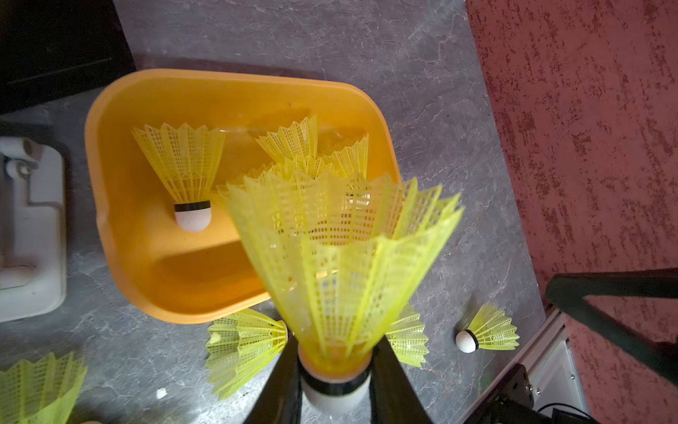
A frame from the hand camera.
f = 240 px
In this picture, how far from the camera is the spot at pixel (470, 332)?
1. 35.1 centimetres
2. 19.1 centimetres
1
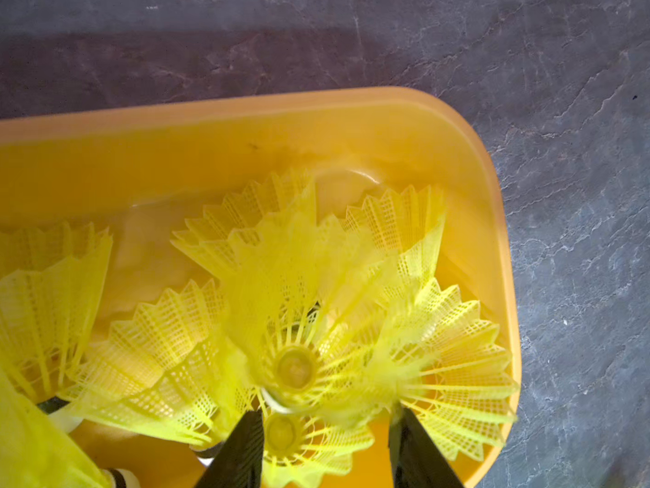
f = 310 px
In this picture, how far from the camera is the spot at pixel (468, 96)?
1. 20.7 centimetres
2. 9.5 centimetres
1
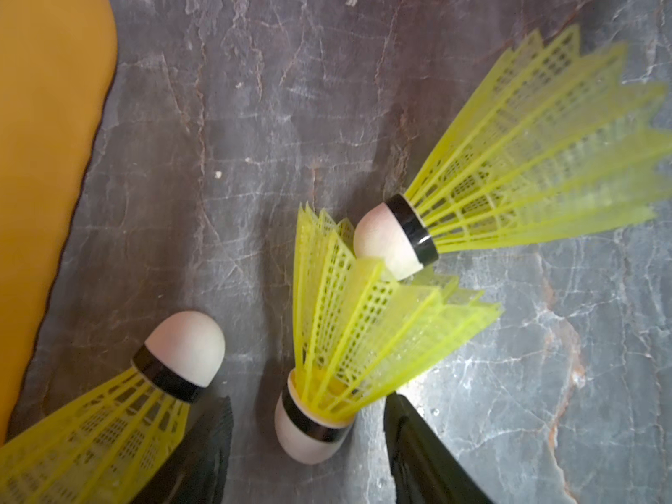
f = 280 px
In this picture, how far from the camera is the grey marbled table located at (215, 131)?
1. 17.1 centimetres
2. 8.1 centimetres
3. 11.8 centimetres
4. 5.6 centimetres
3
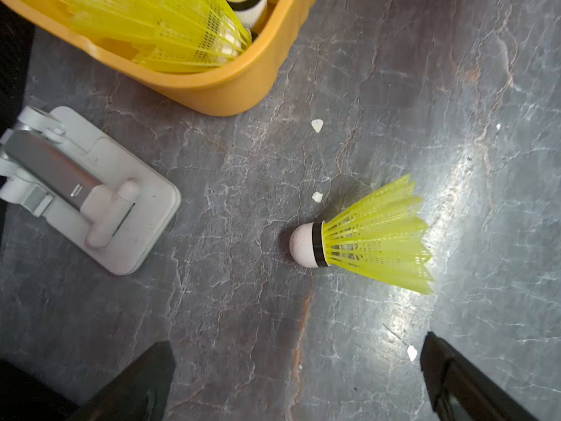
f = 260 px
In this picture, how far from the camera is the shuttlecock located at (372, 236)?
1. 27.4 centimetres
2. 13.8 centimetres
2
